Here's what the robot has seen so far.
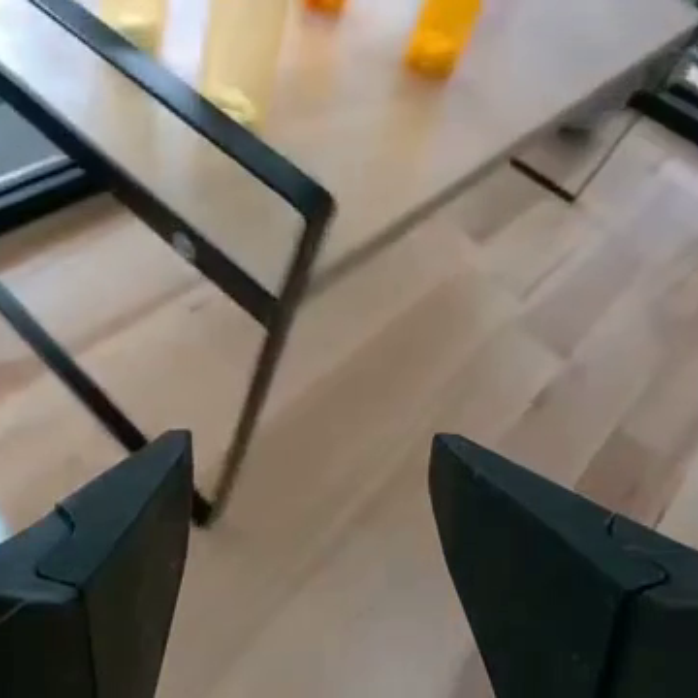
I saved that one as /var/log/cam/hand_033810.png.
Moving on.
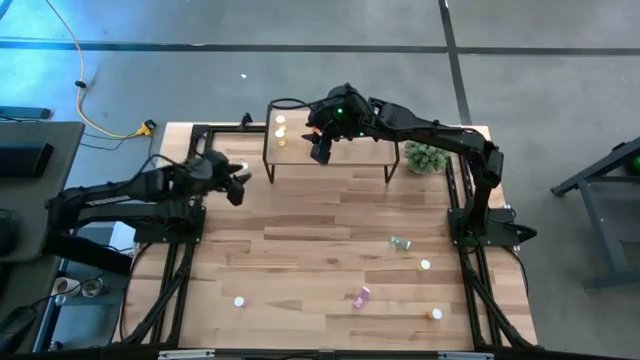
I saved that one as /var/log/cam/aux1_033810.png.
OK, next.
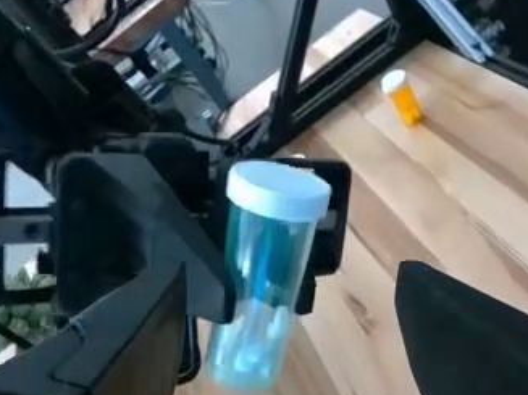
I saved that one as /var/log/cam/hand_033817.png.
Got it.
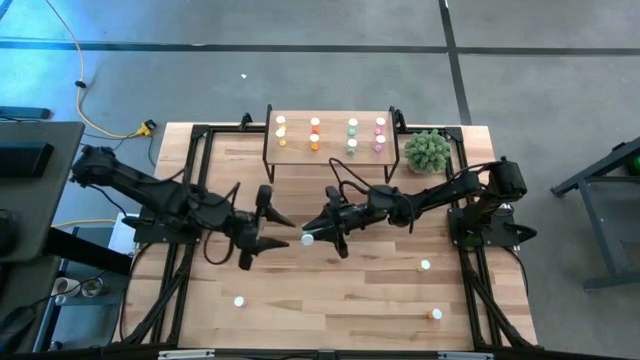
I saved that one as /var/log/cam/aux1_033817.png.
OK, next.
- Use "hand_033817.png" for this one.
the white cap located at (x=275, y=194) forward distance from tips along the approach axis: 0.8in
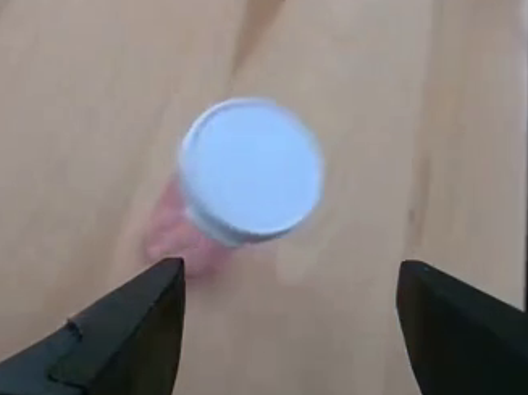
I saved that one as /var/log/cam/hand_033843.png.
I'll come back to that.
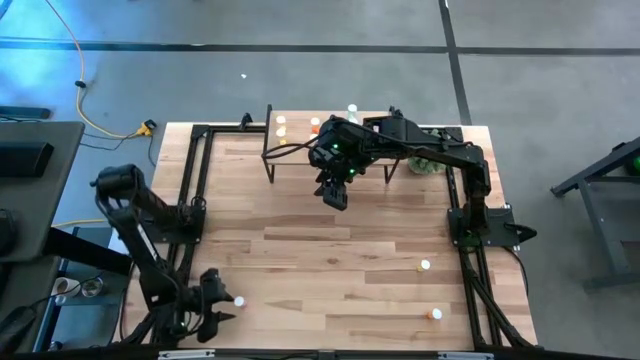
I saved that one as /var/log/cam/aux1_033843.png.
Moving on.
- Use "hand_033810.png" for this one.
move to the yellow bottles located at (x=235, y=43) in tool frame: left by 0.8in, up by 3.1in, forward by 4.4in
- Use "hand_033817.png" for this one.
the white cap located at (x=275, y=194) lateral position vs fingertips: left by 0.2in
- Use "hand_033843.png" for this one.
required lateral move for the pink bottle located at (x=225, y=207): left
